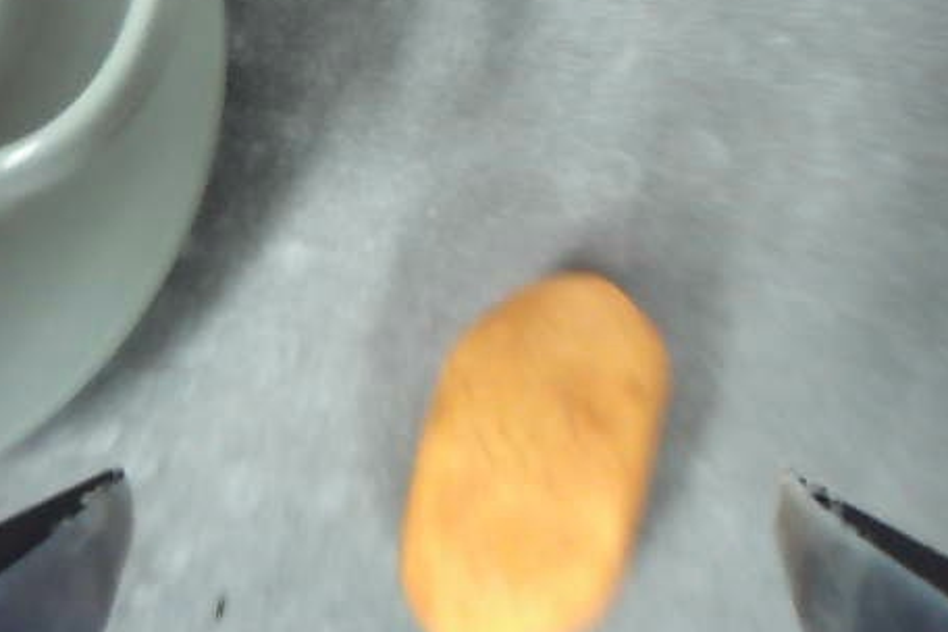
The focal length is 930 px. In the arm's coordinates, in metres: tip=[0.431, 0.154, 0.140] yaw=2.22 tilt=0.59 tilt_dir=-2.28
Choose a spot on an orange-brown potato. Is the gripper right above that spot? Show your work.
Orange-brown potato: at (543, 427)
Where the gripper would land: (513, 502)
Error right in the image ≈ 0.006 m
Error up in the image ≈ 0.017 m
Image right, in the arm's axes = (cos(yaw), sin(yaw)) = (cos(2.22), sin(2.22)) = (-0.605, 0.797)
Image up, in the arm's axes = (-sin(yaw), cos(yaw)) = (-0.797, -0.605)
Move = error right × image right + error up × image up = 0.006 × (-0.605, 0.797) + 0.017 × (-0.797, -0.605) = (-0.017, -0.006) m
Target = tip + move = (0.431, 0.154) + (-0.017, -0.006) = (0.414, 0.148) m
Length of the move = √((-0.017)² + (-0.006)²) = 0.018 m
Lined up (within 0.02 m)? 0.018 < 0.02, so yes
